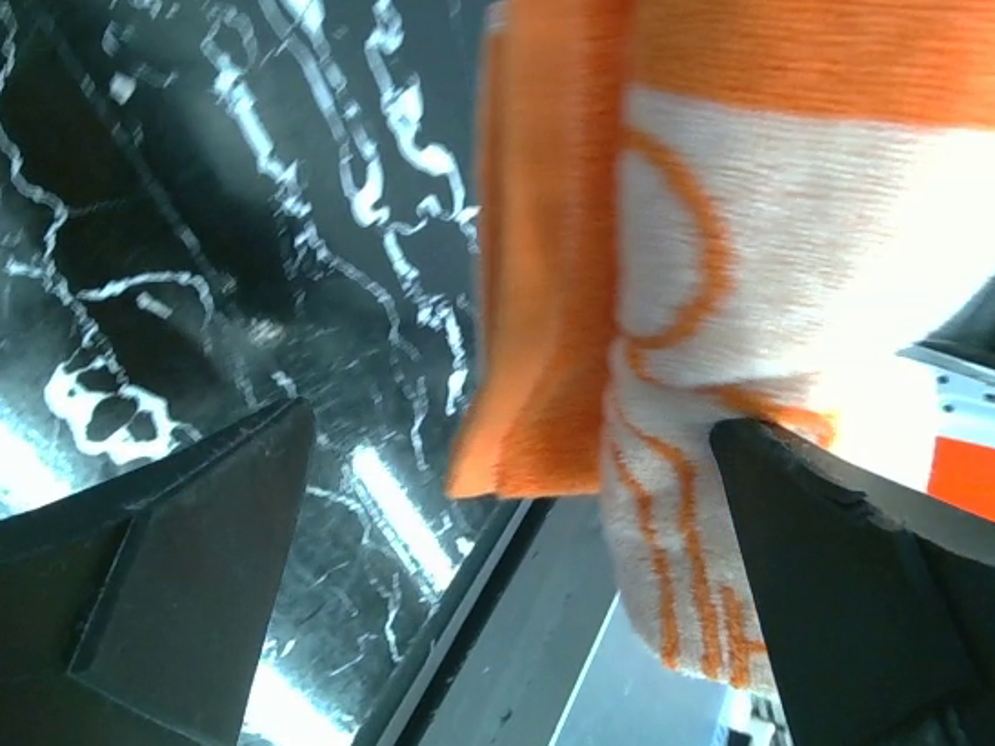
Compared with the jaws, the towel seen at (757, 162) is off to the right.
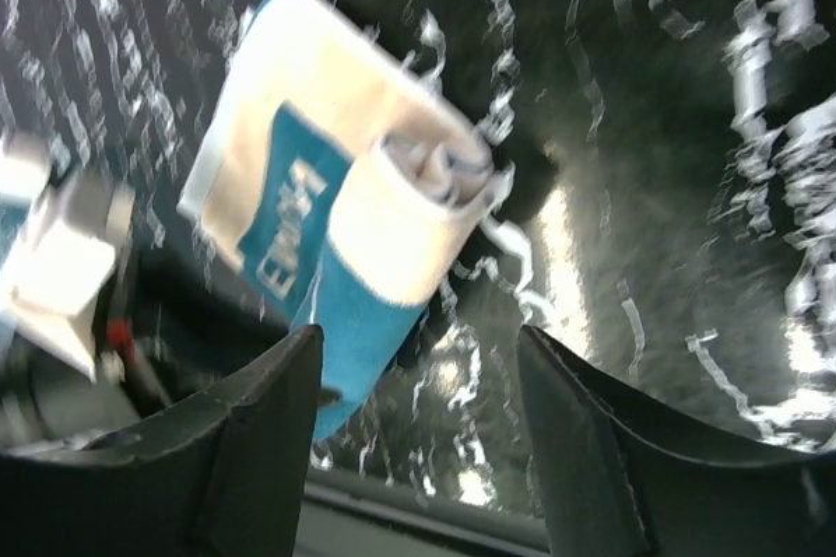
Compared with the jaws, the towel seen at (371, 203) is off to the left.
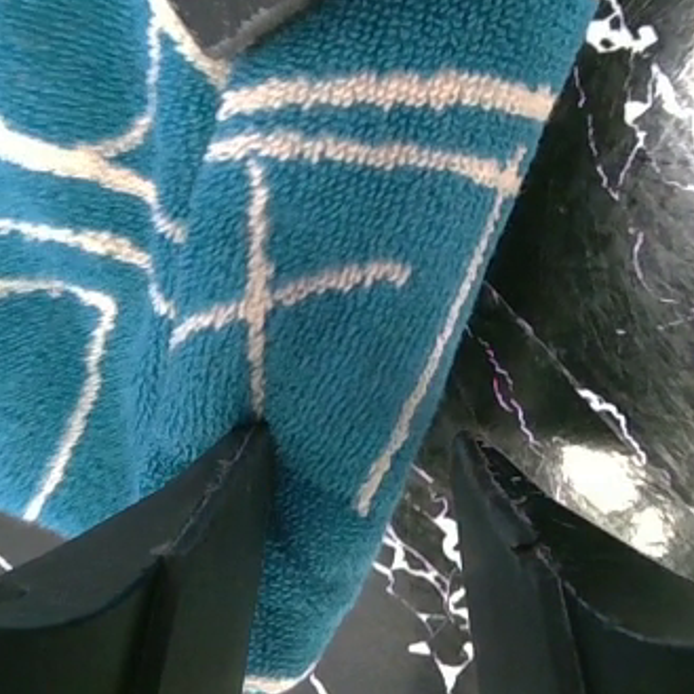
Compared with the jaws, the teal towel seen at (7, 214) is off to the left.
